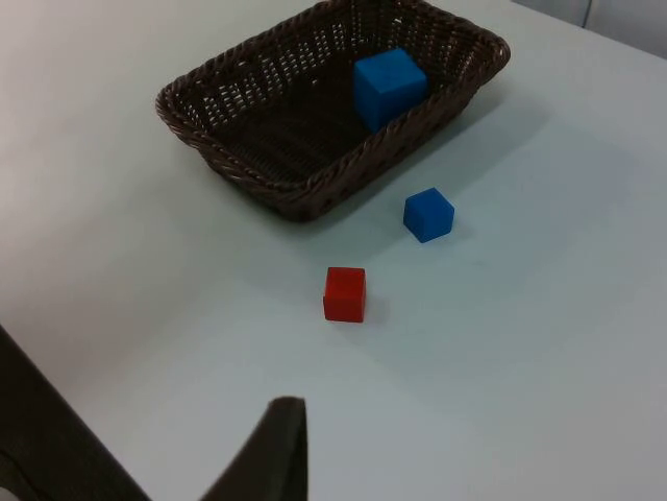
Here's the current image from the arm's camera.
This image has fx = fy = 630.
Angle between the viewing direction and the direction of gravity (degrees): 42
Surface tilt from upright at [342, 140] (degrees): 89
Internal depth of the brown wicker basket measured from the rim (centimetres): 5.8
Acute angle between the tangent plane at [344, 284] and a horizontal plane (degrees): 5
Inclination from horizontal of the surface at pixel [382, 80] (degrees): 3
